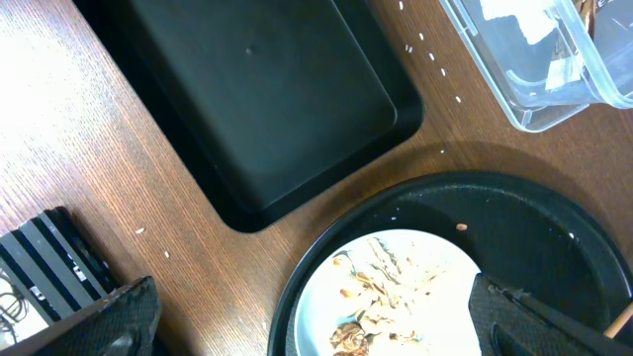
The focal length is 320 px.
Does reaching the pale plate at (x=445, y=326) mean moving the hand left or right? Tell me briefly.
Answer: Looks like right.
Is the shallow black rectangular tray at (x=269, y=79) on the left or right of the gripper as seen in the photo? Answer in a sentence.
Answer: For the shallow black rectangular tray, it's left.
In its own camera frame, must the tool tip rise or drop to point straight at the shallow black rectangular tray? Answer in a sentence.
Answer: Go up to aim at the shallow black rectangular tray.
In gripper-forward terms, how far away is the shallow black rectangular tray from the tips? Tell me briefly.
Answer: 224 mm.
What's the forward offset of the pale plate from the fingertips along the tool axis? Answer in a sentence.
Answer: That'd be 147 mm.
